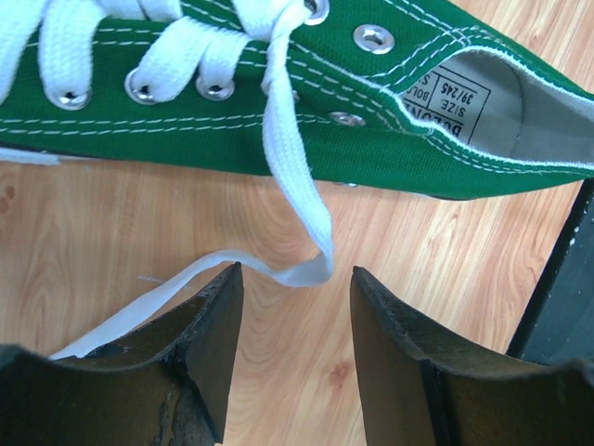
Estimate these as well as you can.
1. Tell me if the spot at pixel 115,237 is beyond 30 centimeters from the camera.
no
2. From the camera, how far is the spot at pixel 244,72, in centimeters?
9.3 centimeters
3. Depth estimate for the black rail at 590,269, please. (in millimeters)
251 millimeters
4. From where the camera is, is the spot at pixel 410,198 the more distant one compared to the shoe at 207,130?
yes
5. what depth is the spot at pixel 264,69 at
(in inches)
3.6 inches
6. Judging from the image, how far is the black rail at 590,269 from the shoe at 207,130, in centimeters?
26.0 centimeters
